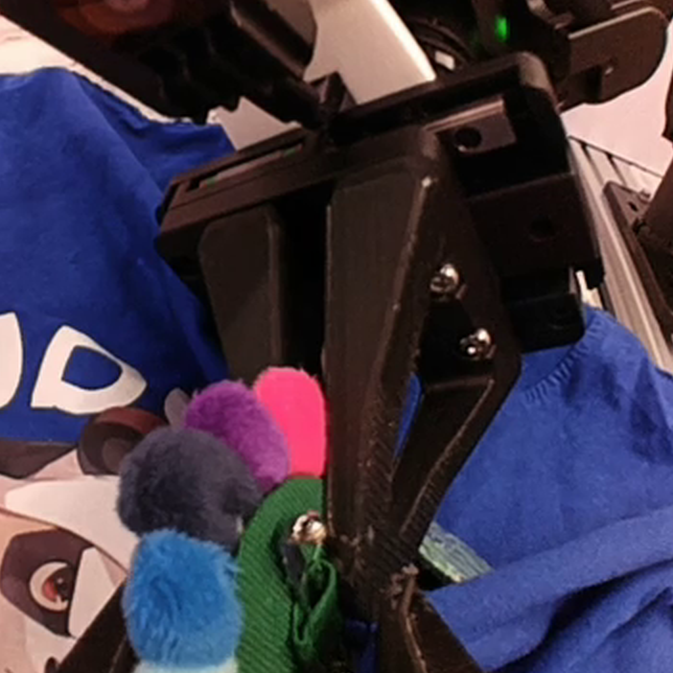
How far must the jaws travel forward to reach the level of the blue cloth @ (610, 495)? No need to be exact.
=> 0.07 meters in the pointing direction.
Should the TCP slide left or right to align with the blue cloth @ (610, 495)?
=> From what I can see, right.
